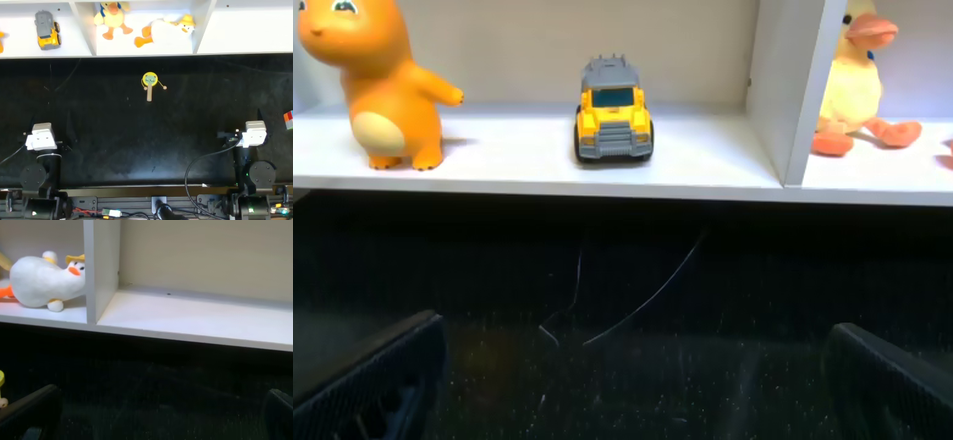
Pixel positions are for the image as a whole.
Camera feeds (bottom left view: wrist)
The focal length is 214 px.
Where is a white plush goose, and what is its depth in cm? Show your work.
Pixel: (47, 280)
Opposite edges: (27, 306), (32, 256)
Span in pixels = sqrt((32 - 27)^2 + (306 - 256)^2) = 50 px
True span: about 7.3 cm
Depth = focal length * true span / span in pixels = 214 * 7.3 / 50 = 31.2 cm
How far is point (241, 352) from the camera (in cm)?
43.1
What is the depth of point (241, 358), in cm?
41.2
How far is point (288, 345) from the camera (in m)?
0.32
